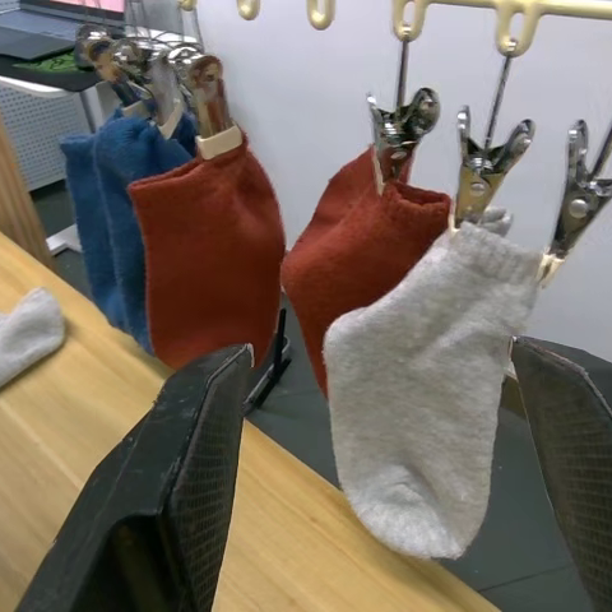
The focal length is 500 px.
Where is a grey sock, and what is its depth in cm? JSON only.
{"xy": [418, 357], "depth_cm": 20.3}
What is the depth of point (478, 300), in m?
0.17
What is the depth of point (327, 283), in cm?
24.9
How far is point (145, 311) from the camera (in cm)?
32.7
